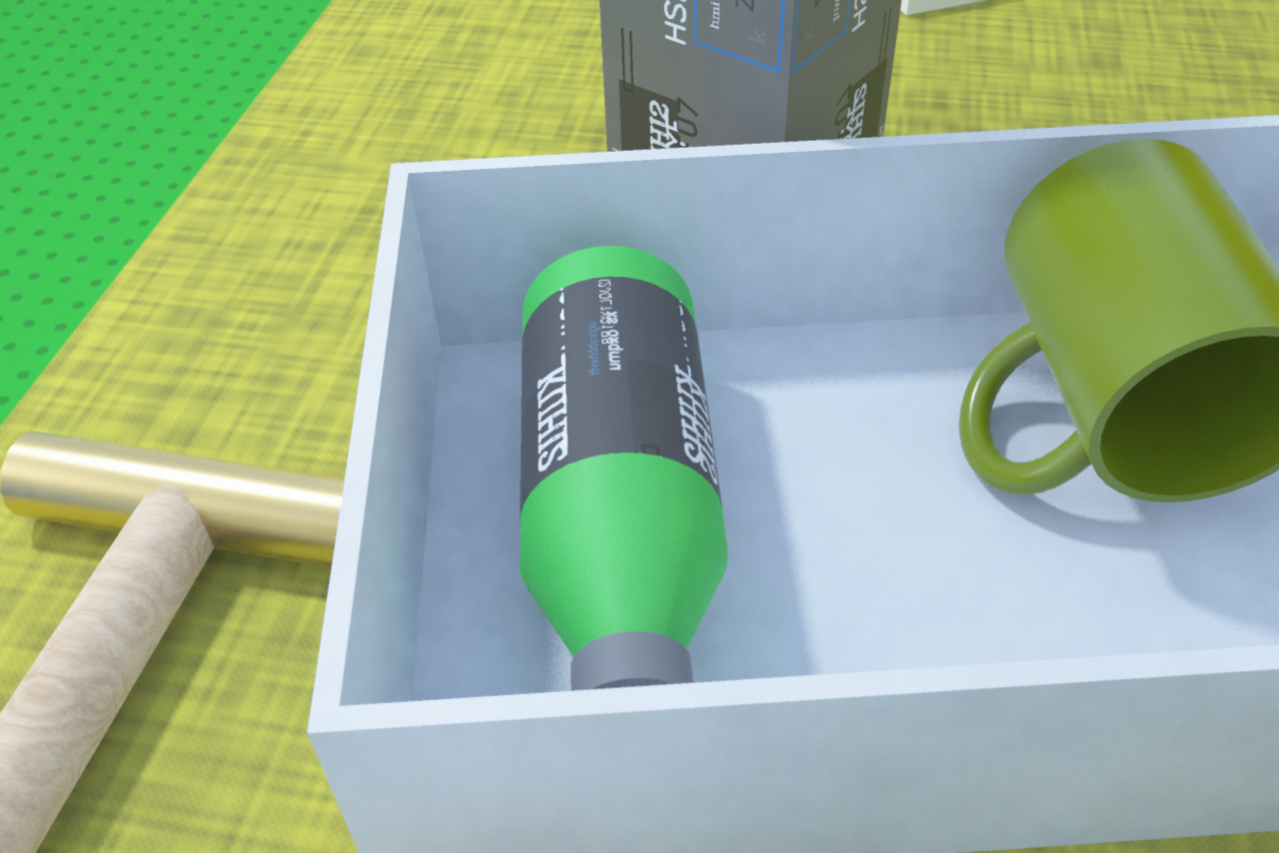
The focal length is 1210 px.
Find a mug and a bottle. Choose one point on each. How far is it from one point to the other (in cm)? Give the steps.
Mug: pixel (1126, 307), depth ≈ 31.8 cm
Bottle: pixel (618, 467), depth ≈ 30.8 cm
Offset in the image plane ≈ 14.0 cm
Depth offset = 31.8 − 30.8 = 1.0 cm
Straight-line distance = √(offset in the image plane² + depth offset²) = √(14.0² + 1.0²) = 14.0 cm
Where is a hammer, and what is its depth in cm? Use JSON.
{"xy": [130, 587], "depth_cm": 32.9}
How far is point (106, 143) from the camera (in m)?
2.11
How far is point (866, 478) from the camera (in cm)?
37.8
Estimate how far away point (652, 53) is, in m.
0.40
